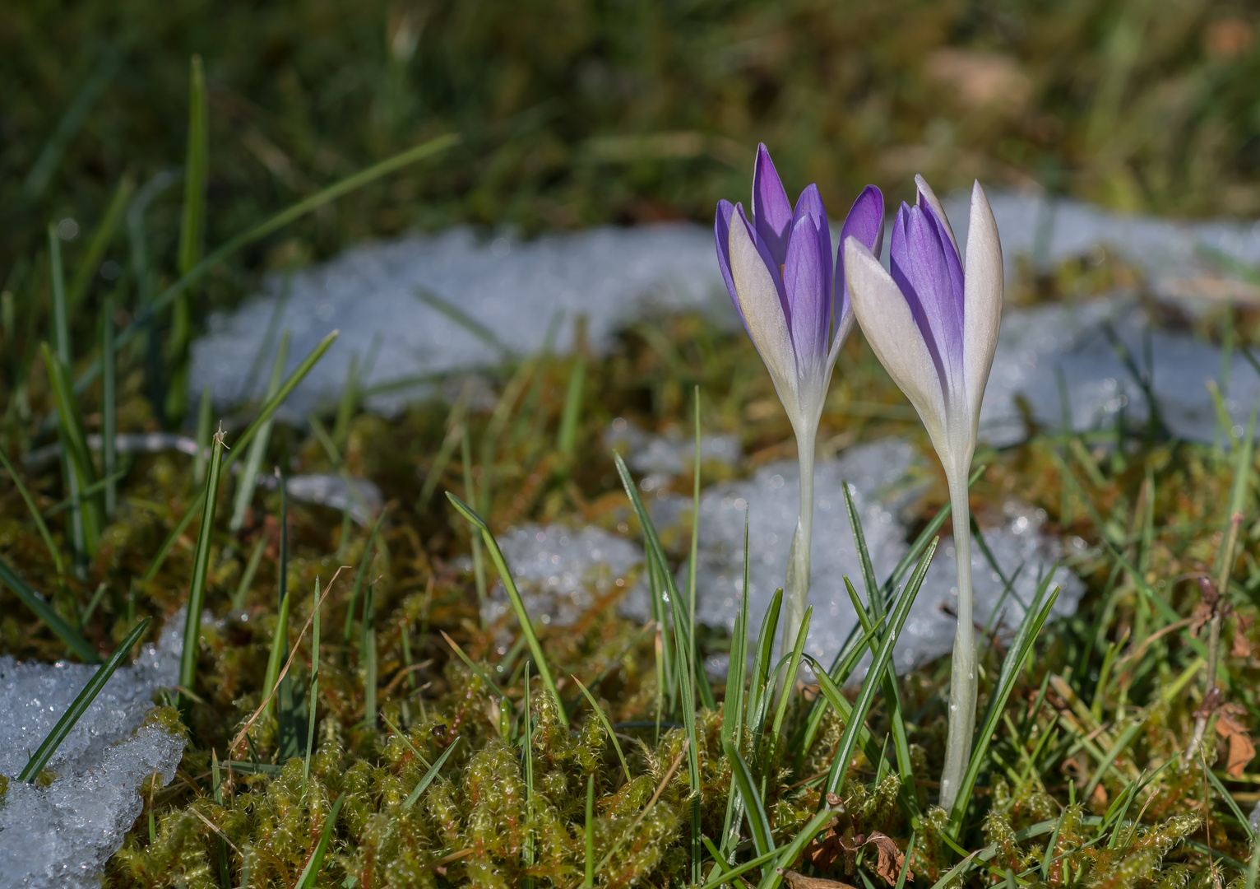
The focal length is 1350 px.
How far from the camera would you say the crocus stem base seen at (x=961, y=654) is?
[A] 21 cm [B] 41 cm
A

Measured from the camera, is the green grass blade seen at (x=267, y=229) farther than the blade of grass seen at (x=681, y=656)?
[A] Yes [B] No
A

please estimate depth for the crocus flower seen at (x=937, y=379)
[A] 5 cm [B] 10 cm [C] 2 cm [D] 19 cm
D

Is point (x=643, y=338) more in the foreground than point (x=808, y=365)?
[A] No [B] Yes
A

